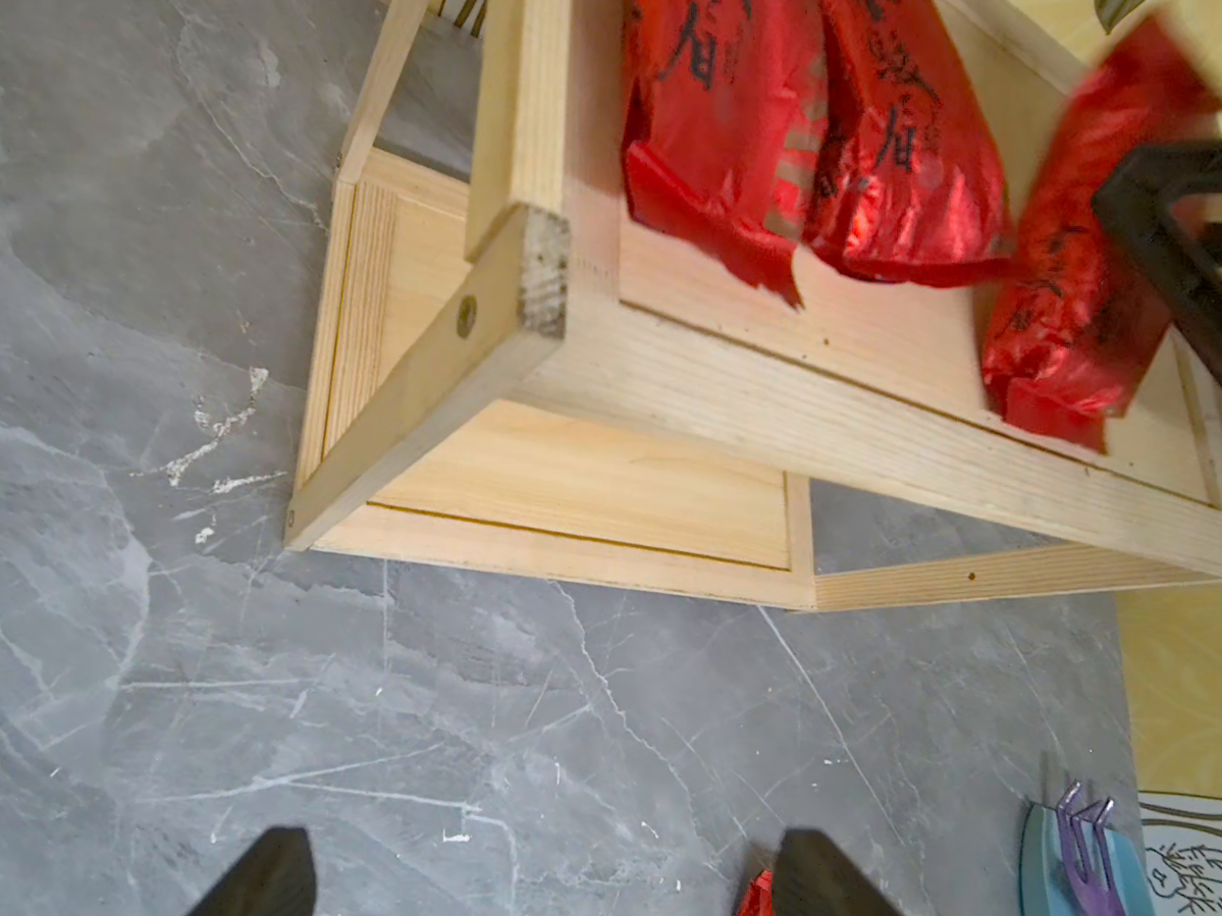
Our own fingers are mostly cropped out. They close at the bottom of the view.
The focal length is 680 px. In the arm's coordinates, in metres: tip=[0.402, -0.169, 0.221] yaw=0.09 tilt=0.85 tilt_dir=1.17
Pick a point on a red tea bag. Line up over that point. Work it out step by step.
Red tea bag: at (910, 191)
Spot straight below the gripper: (281, 738)
Error right in the picture ≈ 0.086 m
Error up in the picture ≈ 0.121 m
Picture right, in the arm's axes = (cos(yaw), sin(yaw)) = (cos(0.09), sin(0.09)) = (0.996, 0.090)
Picture up, in the arm's axes = (-sin(yaw), cos(yaw)) = (-0.090, 0.996)
Move = error right · picture right + error up · picture up = 0.086 · (0.996, 0.090) + 0.121 · (-0.090, 0.996) = (0.075, 0.128) m
Goal = tip + move = (0.402, -0.169) + (0.075, 0.128) = (0.477, -0.041) m
Length of the move = √(0.075² + 0.128²) = 0.148 m
Lined up already (within 0.02 m)? 0.148 ≥ 0.02, so no
